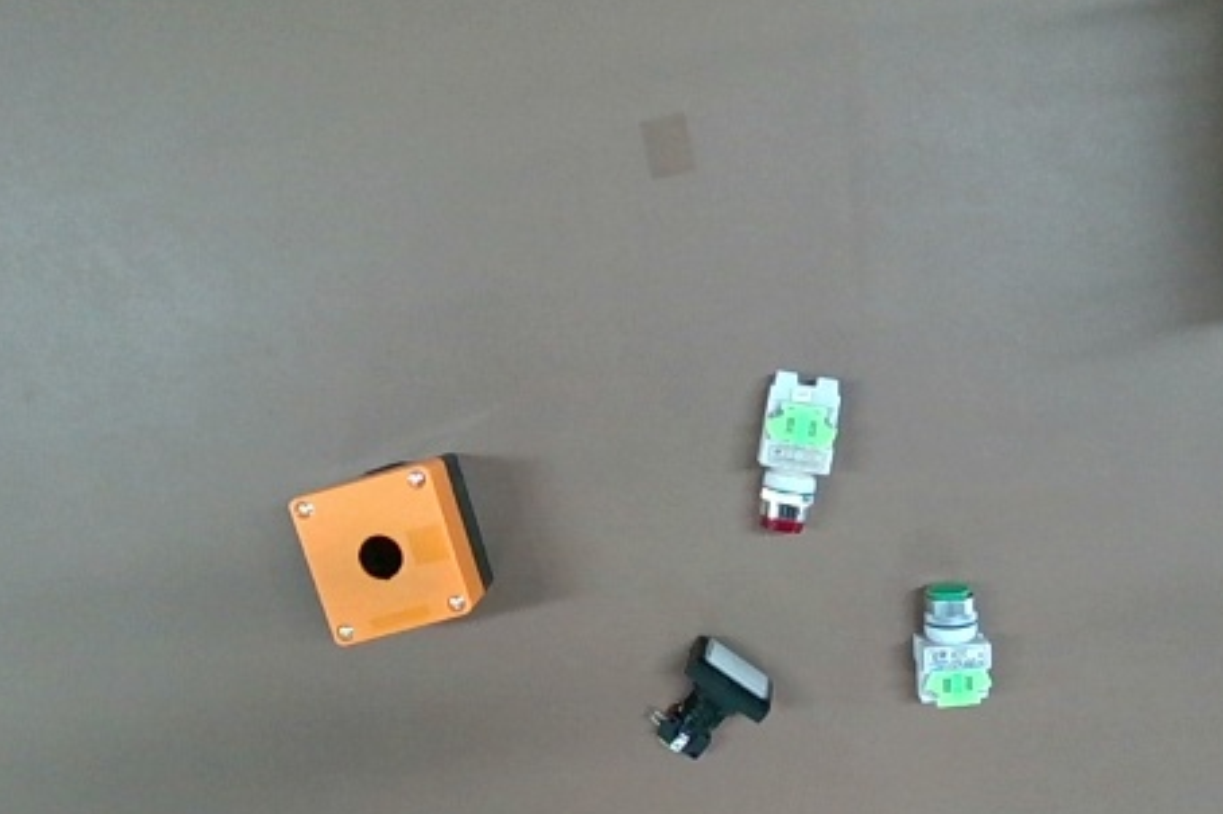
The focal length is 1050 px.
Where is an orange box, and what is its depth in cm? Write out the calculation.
Pixel: (394, 551)
Edge pixels: (314, 578), (475, 524)
Span in pixels = √((475 − 314)² + (578 − 524)²) = 170 px
Actual span ≈ 8.3 cm
Distance = focal length × actual span ÷ span in pixels = 1050 × 8.3 ÷ 170 = 51.3 cm
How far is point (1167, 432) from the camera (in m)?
0.57
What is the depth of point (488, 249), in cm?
54.2
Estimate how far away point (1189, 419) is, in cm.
56.7
